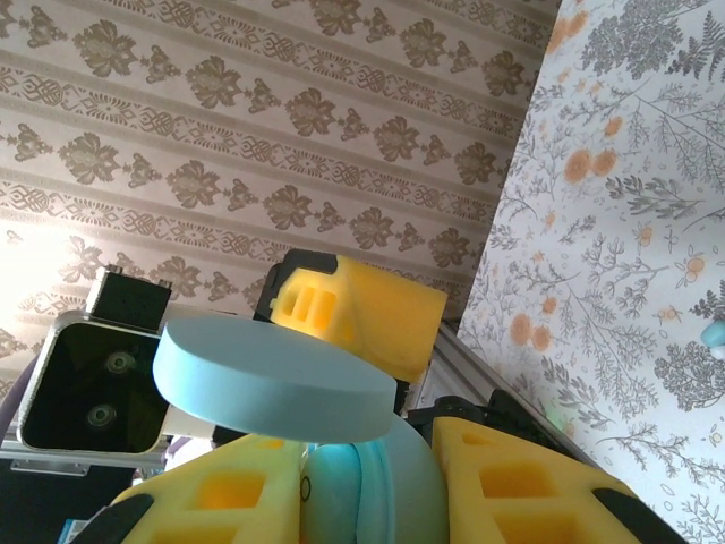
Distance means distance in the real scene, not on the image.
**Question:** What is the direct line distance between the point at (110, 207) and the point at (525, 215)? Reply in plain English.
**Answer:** Straight-line distance, the point at (110, 207) to the point at (525, 215): 566 mm.

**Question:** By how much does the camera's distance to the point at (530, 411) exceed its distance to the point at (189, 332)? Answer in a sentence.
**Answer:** Measured from the camera, the point at (530, 411) sits behind the point at (189, 332) by 421 mm.

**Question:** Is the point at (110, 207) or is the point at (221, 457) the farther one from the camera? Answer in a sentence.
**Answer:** Of the two, the point at (110, 207) and the point at (221, 457), the farther is the point at (110, 207).

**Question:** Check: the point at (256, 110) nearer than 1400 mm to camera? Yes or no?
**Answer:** yes

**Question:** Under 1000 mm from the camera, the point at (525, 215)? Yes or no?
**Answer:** yes

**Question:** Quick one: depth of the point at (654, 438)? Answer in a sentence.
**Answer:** The distance between the lens and the point at (654, 438) is 355 mm.

